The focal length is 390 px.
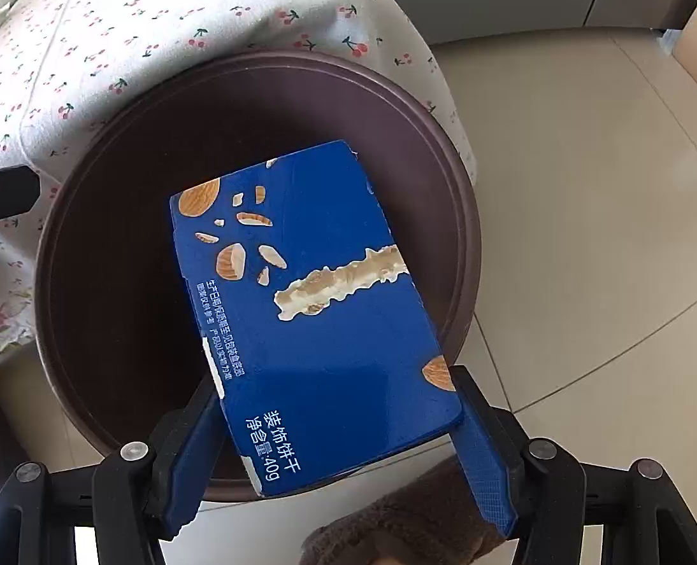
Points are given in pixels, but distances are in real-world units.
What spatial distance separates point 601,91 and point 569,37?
0.479ft

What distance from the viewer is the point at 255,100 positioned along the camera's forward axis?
24.2cm

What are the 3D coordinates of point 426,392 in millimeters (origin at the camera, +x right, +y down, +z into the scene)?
(20, 28, 95)

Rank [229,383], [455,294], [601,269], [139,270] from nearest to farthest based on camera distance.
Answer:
[229,383] → [455,294] → [139,270] → [601,269]

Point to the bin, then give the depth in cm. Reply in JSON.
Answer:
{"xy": [464, 220], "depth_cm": 17.4}

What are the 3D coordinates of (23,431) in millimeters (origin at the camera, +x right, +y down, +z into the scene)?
(-520, 247, 437)

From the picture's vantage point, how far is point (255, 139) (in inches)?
10.91

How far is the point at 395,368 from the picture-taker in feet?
0.317

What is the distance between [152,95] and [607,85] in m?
0.716

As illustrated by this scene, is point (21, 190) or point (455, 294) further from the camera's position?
point (455, 294)

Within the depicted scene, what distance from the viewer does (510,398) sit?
416 millimetres

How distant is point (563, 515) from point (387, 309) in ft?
0.216

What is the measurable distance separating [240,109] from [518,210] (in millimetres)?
375

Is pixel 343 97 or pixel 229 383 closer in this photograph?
pixel 229 383

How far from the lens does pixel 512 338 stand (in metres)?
0.433

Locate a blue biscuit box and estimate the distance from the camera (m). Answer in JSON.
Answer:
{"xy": [311, 284], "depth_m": 0.102}

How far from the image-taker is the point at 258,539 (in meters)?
0.392

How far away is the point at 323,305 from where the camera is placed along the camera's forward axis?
0.100 metres

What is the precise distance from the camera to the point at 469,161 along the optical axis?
1.314ft
